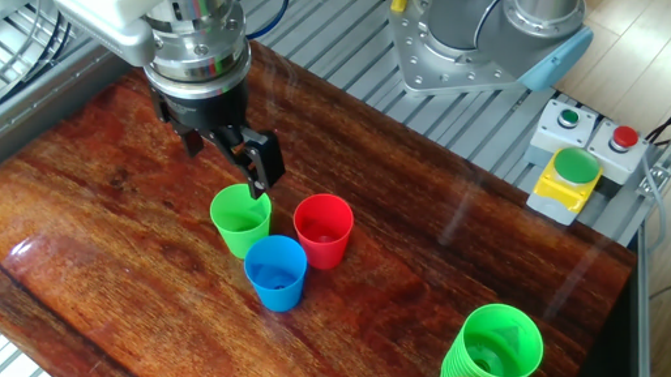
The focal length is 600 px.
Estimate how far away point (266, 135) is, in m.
0.55
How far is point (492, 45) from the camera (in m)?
0.91
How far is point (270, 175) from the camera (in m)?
0.58
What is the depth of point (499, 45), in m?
0.90
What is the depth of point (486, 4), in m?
0.90
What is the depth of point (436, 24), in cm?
98.2
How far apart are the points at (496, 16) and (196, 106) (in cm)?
56.0
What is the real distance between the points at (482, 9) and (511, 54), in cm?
8.2
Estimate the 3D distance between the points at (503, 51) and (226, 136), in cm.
51.7
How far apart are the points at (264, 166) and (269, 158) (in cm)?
0.9
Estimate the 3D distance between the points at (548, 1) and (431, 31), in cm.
25.5
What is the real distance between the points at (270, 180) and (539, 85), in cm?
50.3
